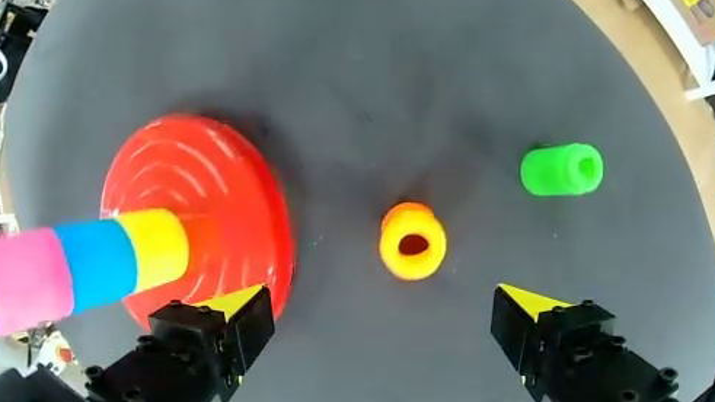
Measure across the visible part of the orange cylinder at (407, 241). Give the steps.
Actual size ≈ 2.8 cm
Endpoints: (380, 241), (446, 241)
Size in pixels = 446 - 380 = 66 px
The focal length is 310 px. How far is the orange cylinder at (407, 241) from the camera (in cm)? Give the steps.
Distance from the camera = focal length × actual size / size in pixels = 310 × 2.8 / 66 = 13.2 cm
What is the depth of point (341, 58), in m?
0.180
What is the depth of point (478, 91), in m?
0.177
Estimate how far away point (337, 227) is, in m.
0.180
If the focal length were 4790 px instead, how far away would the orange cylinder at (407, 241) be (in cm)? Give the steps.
Distance from the camera = focal length × actual size / size in pixels = 4790 × 2.8 / 66 = 203.2 cm
